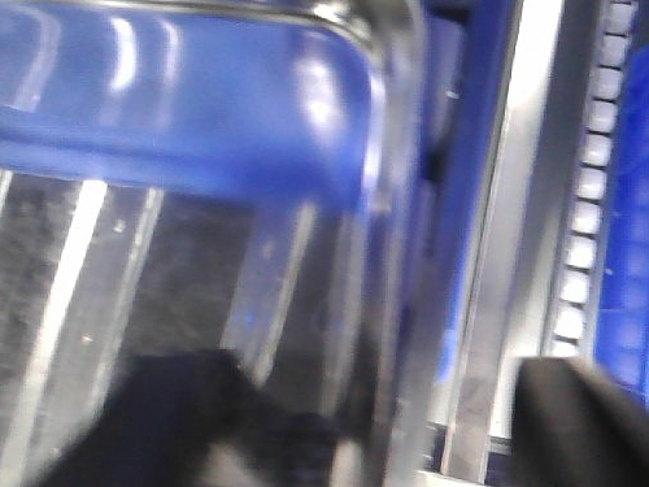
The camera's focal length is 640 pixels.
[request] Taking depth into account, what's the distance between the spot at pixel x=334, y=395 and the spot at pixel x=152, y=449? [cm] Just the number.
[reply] 18.4
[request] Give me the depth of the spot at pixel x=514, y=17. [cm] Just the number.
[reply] 21.9
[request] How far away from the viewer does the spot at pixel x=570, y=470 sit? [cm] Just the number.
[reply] 8.5
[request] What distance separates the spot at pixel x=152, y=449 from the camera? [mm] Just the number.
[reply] 85
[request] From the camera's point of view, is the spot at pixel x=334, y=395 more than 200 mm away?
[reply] yes
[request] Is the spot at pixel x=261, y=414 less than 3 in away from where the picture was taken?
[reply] no
